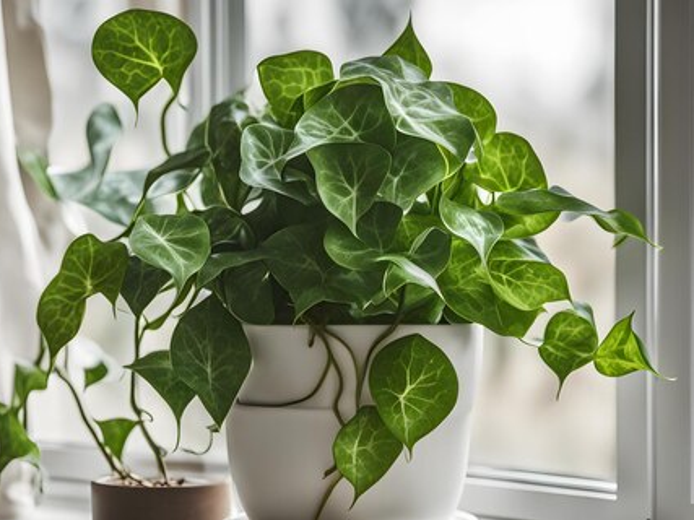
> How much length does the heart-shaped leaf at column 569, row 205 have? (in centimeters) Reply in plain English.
The object referred to as the heart-shaped leaf at column 569, row 205 is roughly 9 centimeters long.
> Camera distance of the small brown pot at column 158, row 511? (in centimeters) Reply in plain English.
The camera is separated from the small brown pot at column 158, row 511 by 136 centimeters.
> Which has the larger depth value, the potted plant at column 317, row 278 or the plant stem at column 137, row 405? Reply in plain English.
For the potted plant at column 317, row 278 versus the plant stem at column 137, row 405, the deeper object is the plant stem.
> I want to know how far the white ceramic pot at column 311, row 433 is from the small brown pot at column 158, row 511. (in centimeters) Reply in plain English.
The 3D distance between the white ceramic pot at column 311, row 433 and the small brown pot at column 158, row 511 comes to 19 centimeters.
